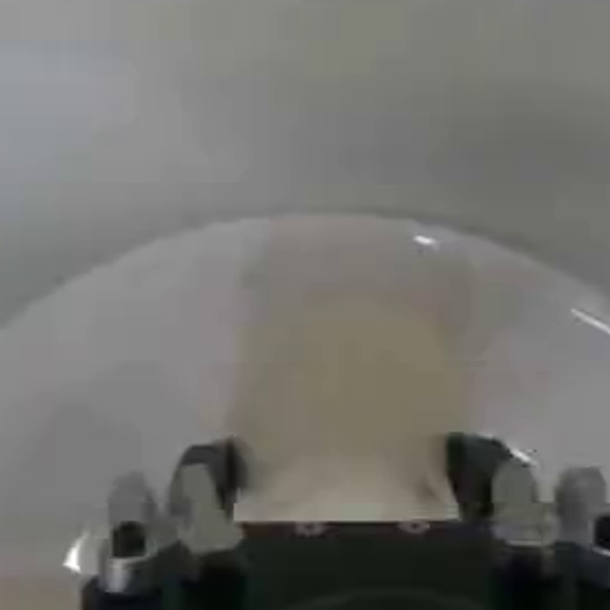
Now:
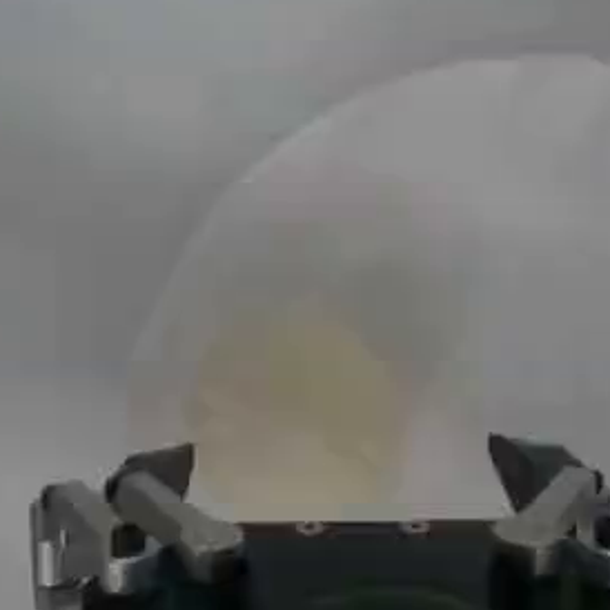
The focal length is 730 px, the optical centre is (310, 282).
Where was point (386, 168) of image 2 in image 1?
[76, 384]
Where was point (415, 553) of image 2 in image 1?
on the gripper
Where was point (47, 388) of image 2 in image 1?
out of view
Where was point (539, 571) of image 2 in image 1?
on the gripper
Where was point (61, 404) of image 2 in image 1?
out of view
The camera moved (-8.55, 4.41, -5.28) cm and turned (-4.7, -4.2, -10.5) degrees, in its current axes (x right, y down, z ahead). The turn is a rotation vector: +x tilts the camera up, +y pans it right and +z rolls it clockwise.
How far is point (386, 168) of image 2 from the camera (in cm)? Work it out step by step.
In image 1: (76, 384)
Lens distortion: small
With the camera's turn undone = (76, 384) rotated by (4.7, 4.2, 10.5) degrees = (126, 284)
Shift in x = 126 - 386 = -260 px
Pixels from centre = 126 - 310 = -184 px
Depth = (focal length * move right - pixels from centre * move ahead) / shift = (730 * (-8.55) - (-184) * (-5.28)) / (-260) = (-6241.5 - 971.52) / (-260) = -7213.02 / (-260) = 27.7 cm
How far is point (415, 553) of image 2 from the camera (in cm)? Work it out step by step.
In image 1: it moves with the camera, so can't triangulate
Depth by eye ~ 12.3 cm
